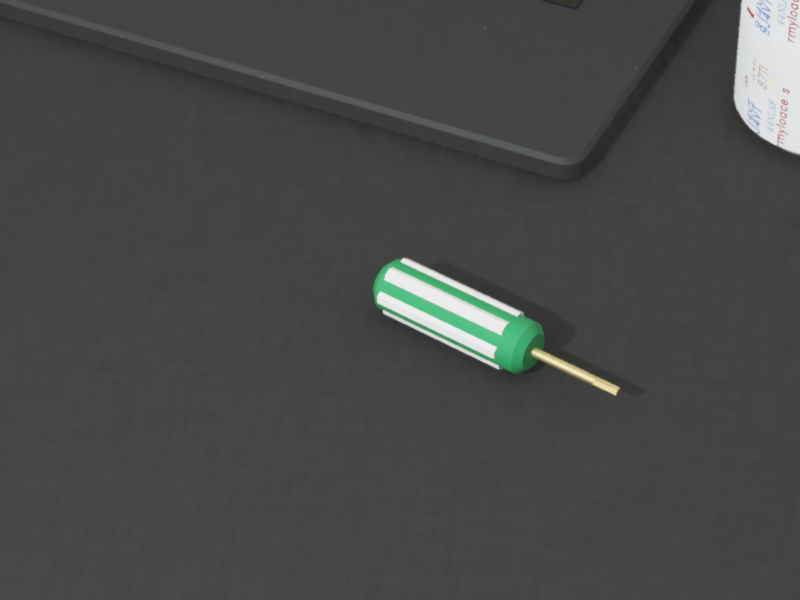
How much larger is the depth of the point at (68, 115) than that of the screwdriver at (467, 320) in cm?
13.0
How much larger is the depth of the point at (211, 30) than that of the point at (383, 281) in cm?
13.4
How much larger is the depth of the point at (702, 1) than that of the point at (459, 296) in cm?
16.5
